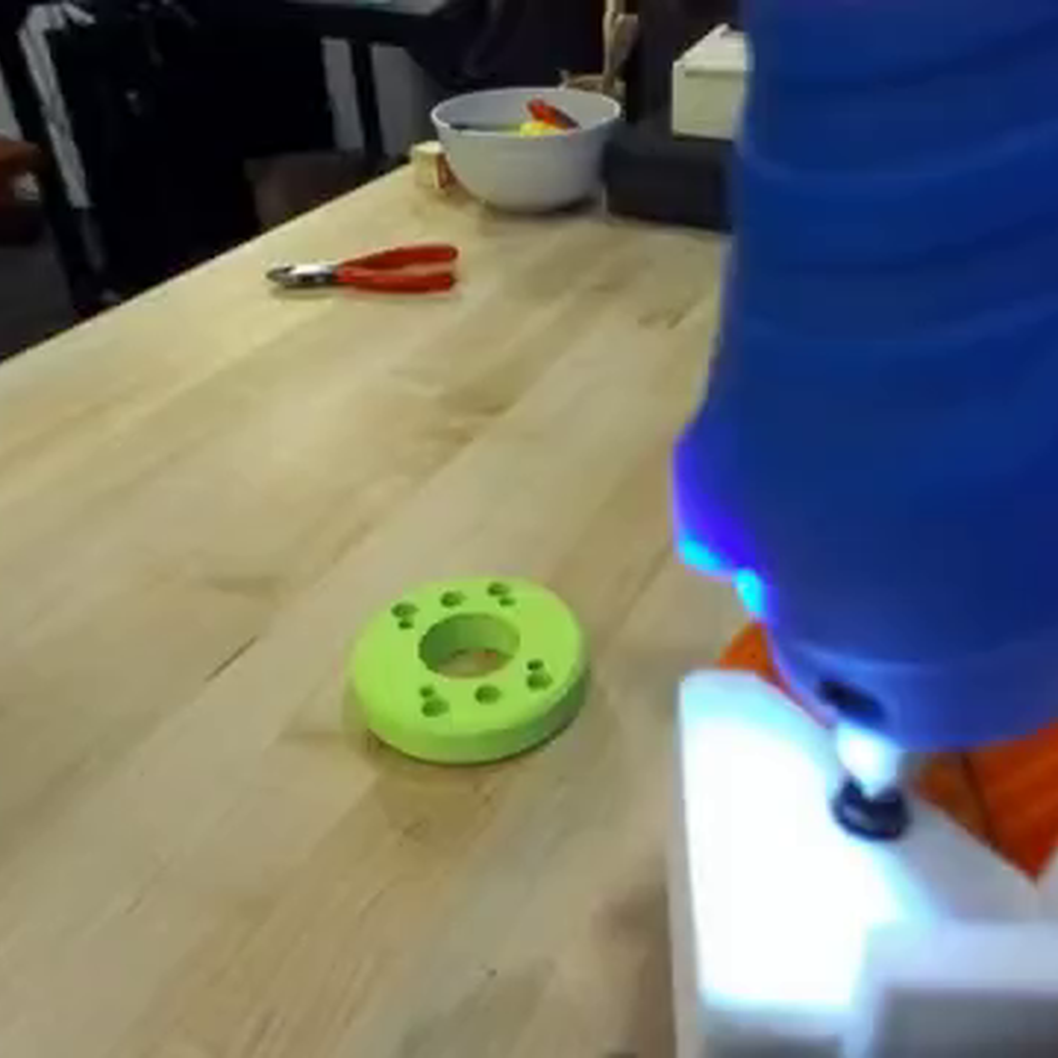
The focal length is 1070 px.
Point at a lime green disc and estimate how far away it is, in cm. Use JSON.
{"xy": [471, 650], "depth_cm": 42.5}
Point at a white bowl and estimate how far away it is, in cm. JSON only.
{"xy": [530, 174], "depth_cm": 83.4}
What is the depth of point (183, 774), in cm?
38.2
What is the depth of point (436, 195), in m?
0.916
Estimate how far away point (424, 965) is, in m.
0.319
